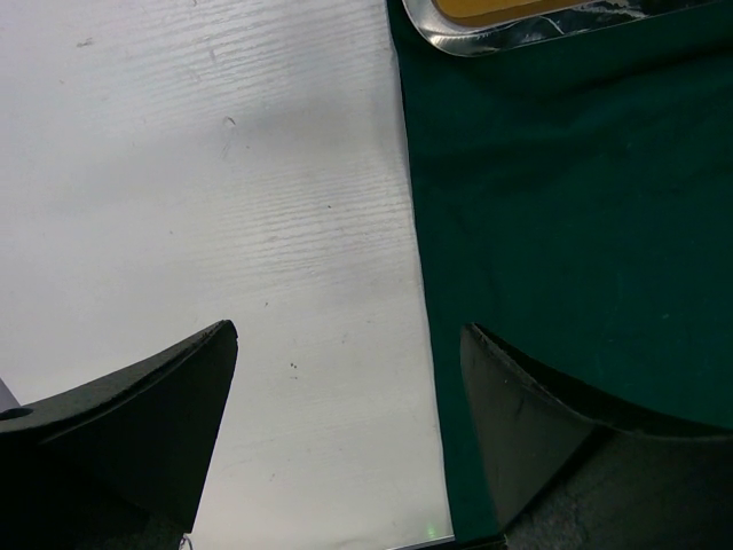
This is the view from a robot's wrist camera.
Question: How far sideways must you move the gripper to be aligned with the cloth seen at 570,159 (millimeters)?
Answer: right: 121 millimeters

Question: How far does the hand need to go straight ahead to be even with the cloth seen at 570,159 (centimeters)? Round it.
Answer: approximately 13 centimeters

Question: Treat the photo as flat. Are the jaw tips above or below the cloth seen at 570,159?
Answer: below

